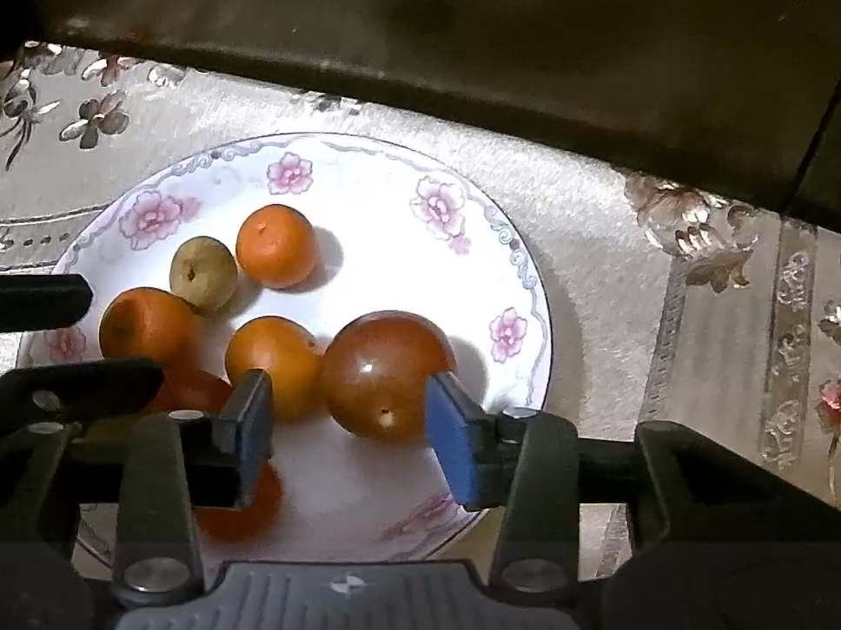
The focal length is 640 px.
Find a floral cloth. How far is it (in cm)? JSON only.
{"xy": [738, 313], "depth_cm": 21.5}
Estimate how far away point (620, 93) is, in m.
0.245
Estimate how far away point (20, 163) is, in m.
0.320
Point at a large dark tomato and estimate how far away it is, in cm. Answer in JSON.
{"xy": [387, 374], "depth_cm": 17.6}
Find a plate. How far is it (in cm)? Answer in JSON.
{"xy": [521, 261], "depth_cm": 20.6}
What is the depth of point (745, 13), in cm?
19.3
